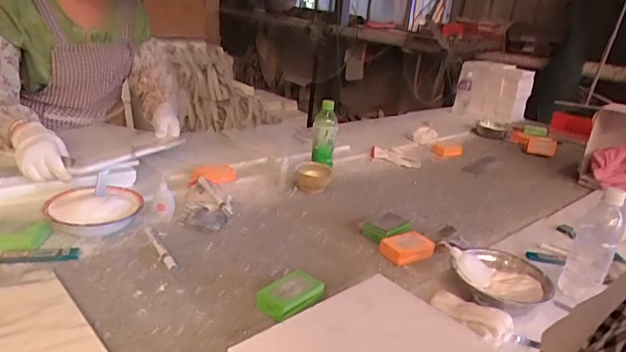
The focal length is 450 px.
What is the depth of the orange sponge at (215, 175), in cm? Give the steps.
Opposite edges: (190, 177), (236, 174)
Real size ~ 11.1 cm
Size in pixels = sqrt((236 - 190)**2 + (177 - 174)**2) = 46 px
Depth = focal length * real size / size in pixels = 450 * 11.1 / 46 = 108.6 cm
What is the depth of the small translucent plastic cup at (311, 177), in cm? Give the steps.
Opposite edges: (294, 176), (331, 176)
Real size ~ 9.6 cm
Size in pixels = 331 - 294 = 37 px
Depth = focal length * real size / size in pixels = 450 * 9.6 / 37 = 116.8 cm
